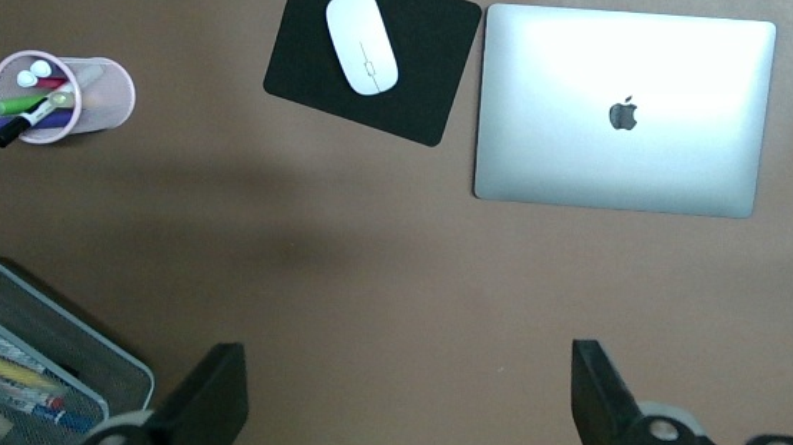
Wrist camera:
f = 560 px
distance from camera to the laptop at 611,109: 59.3 cm
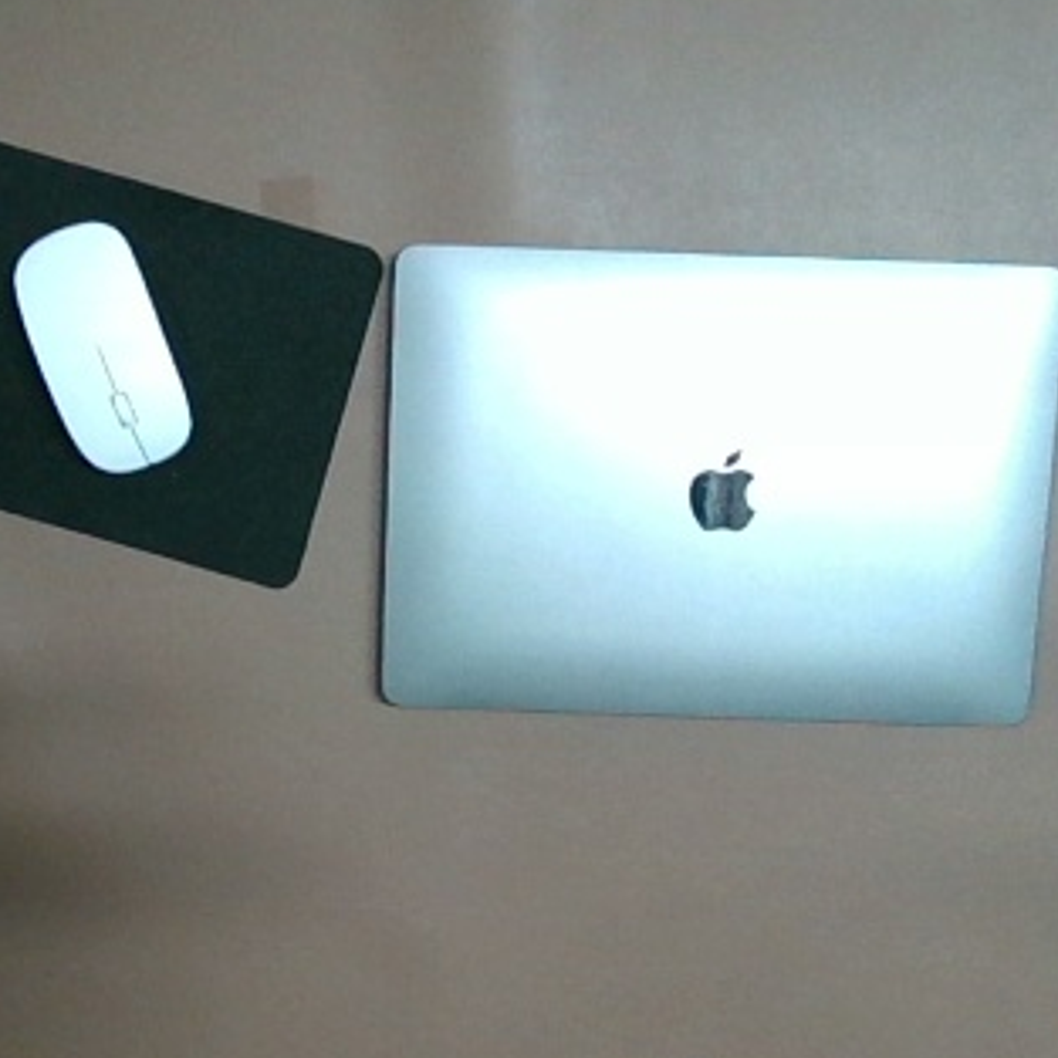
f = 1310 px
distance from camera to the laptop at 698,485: 59.9 cm
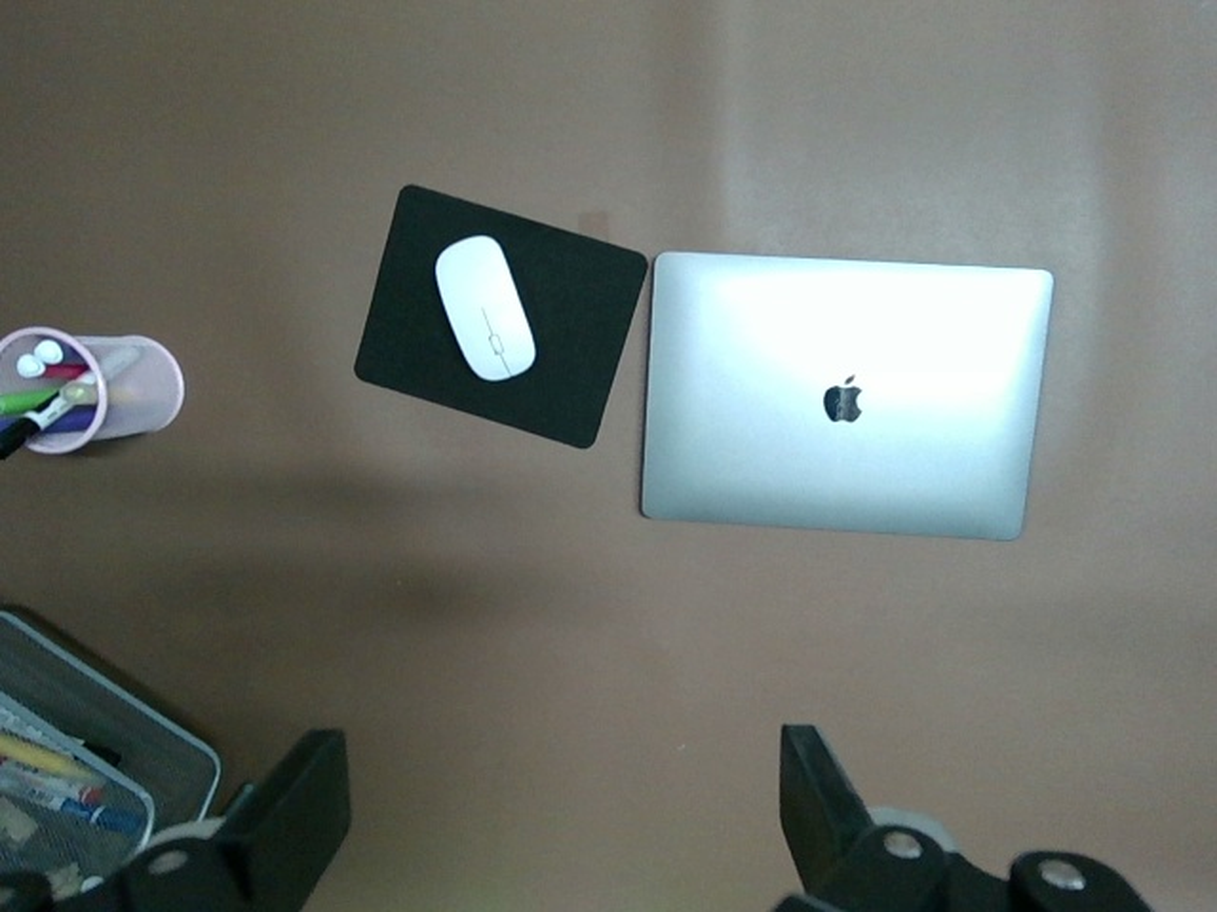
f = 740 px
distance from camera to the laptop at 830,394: 57.7 cm
